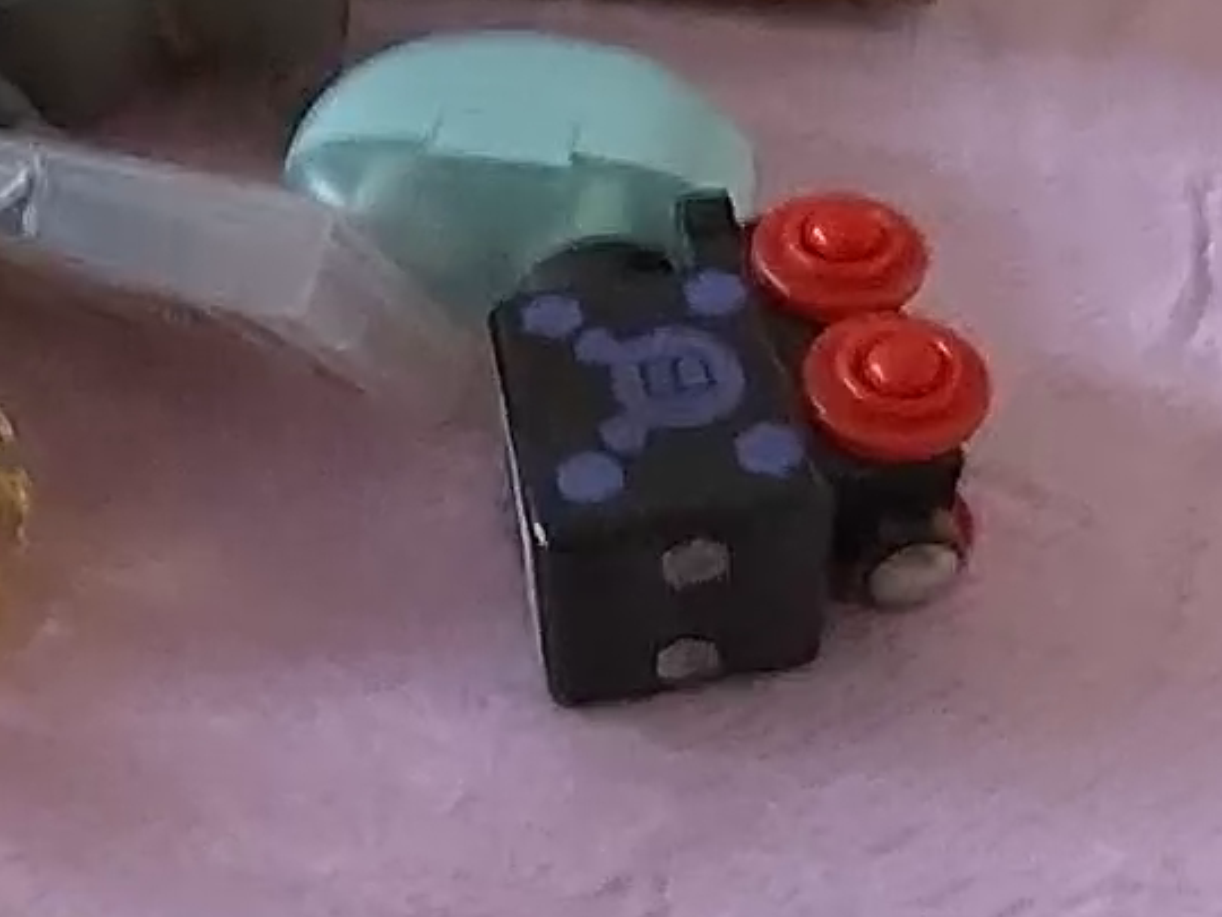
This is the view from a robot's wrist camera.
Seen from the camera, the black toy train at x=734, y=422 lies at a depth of 16.3 centimetres.
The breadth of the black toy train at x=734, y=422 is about 4.8 centimetres.
